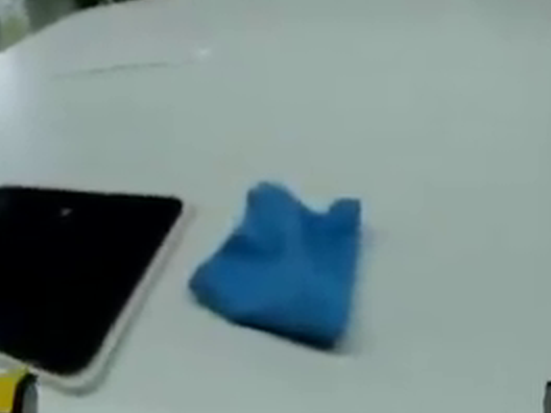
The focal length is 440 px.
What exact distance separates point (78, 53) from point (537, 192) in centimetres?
80.7

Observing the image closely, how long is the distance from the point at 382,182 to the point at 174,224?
151 millimetres

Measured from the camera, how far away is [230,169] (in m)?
0.35

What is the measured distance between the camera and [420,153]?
0.34 metres

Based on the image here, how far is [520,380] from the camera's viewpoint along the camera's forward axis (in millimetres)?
177

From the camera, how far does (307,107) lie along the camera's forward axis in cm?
42.8

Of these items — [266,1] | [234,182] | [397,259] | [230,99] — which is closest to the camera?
[397,259]

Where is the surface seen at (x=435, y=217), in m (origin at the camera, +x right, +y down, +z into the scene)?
(0.105, 0.008, 0.278)

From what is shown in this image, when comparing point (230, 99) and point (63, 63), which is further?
point (63, 63)

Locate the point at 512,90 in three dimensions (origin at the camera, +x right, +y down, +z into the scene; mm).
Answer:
(256, -122, 415)

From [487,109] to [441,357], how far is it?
284 mm

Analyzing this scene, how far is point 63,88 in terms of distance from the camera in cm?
59.9

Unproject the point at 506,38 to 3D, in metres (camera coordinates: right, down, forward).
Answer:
(0.345, -0.246, 0.559)

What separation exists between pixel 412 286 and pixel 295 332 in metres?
0.07

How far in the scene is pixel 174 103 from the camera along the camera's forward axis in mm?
480

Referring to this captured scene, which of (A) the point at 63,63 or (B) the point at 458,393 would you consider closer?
(B) the point at 458,393

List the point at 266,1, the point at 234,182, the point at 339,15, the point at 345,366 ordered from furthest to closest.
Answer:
the point at 266,1, the point at 339,15, the point at 234,182, the point at 345,366

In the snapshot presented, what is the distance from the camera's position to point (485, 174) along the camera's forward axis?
307 mm

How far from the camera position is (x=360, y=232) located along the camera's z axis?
0.897ft

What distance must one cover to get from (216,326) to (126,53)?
0.61 metres

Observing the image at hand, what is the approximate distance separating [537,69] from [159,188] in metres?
0.46

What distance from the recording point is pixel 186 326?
233 mm

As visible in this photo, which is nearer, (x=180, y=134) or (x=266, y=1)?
(x=180, y=134)
